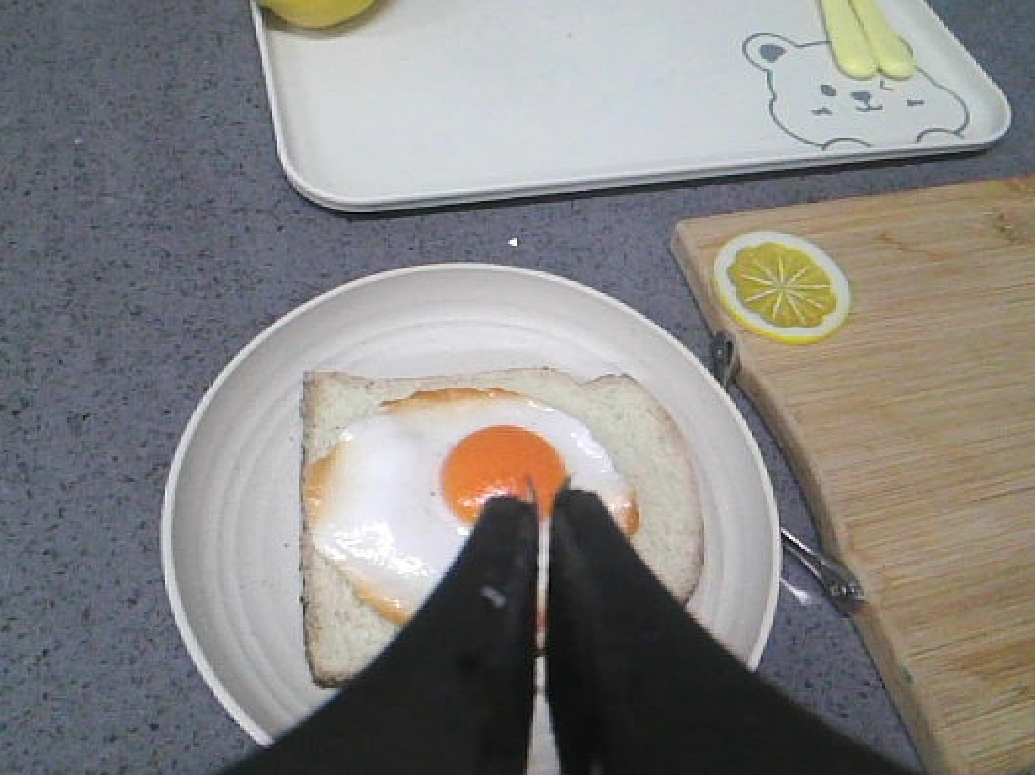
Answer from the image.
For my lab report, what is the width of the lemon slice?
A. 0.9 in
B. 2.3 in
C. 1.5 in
B

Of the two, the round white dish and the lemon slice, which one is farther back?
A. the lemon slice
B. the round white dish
A

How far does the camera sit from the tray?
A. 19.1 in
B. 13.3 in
A

